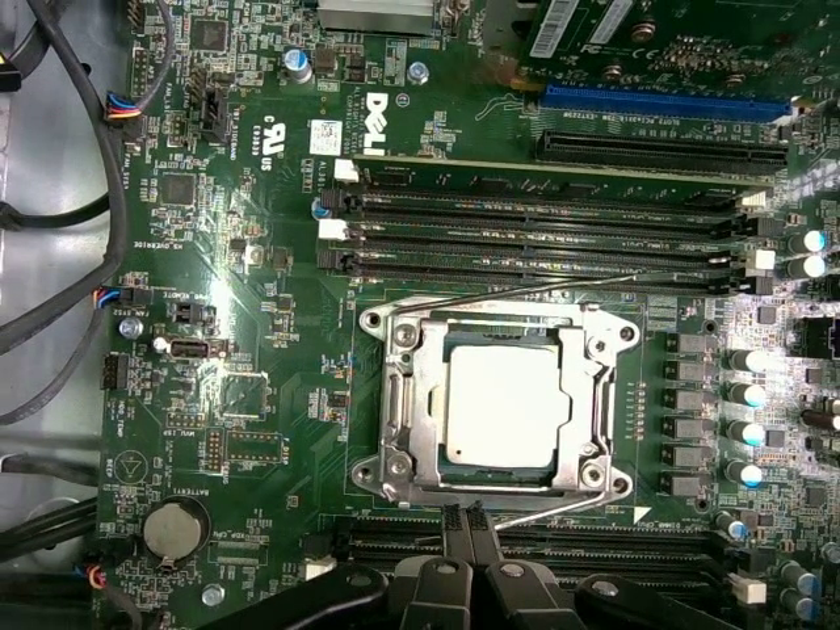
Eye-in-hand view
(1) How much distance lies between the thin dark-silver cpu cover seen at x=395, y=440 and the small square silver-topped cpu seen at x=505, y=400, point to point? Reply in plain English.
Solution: About 4.2 centimetres apart.
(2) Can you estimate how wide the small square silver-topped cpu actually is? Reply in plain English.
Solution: Roughly 4.4 centimetres.
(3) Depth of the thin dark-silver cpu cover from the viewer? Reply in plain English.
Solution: 18.6 centimetres.
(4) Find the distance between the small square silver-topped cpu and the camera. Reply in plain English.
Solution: Its depth is about 18.4 centimetres.
